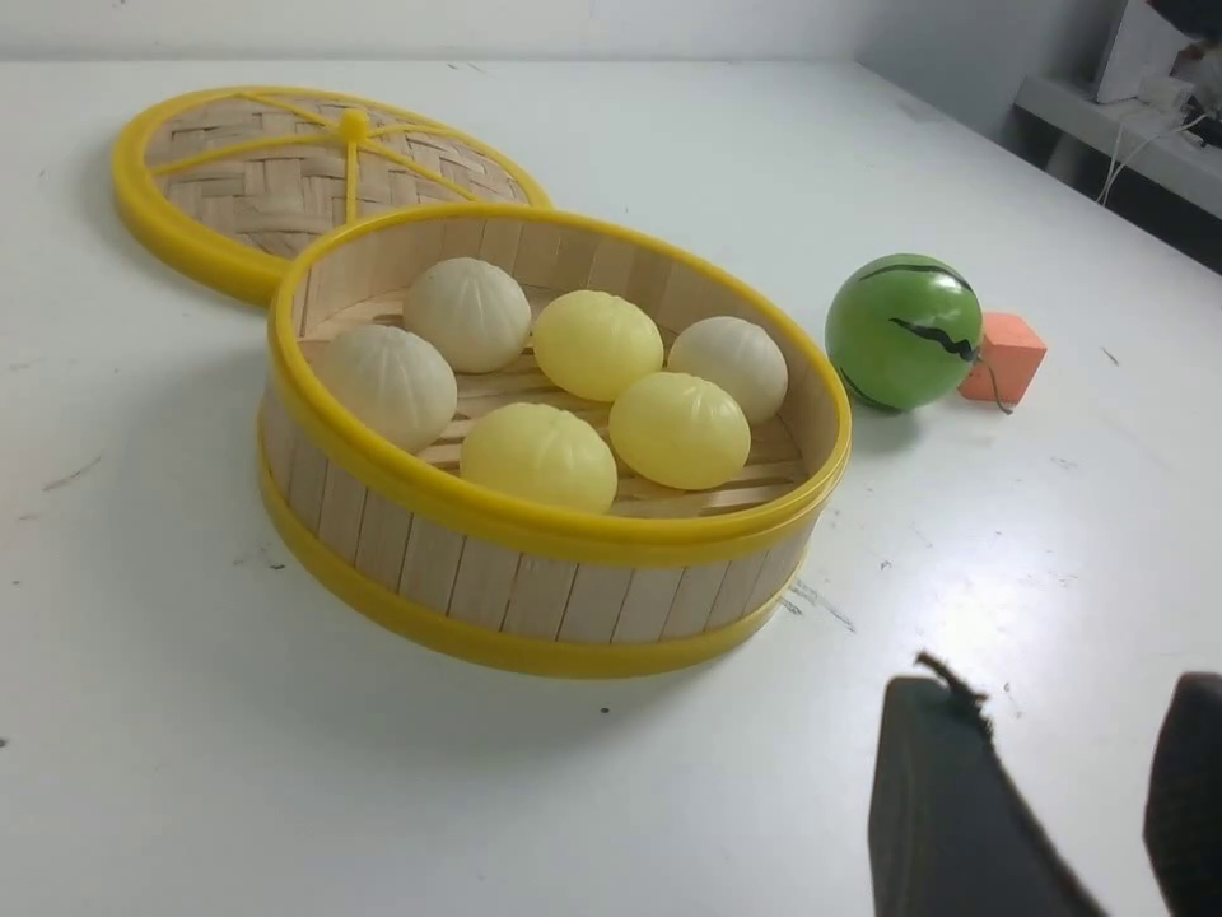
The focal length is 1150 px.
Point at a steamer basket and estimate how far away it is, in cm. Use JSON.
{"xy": [544, 590], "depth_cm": 36.3}
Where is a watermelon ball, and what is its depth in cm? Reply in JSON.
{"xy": [906, 313], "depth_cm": 54.2}
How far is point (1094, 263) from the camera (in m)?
0.844
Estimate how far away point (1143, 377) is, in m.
0.704
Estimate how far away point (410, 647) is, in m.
0.381
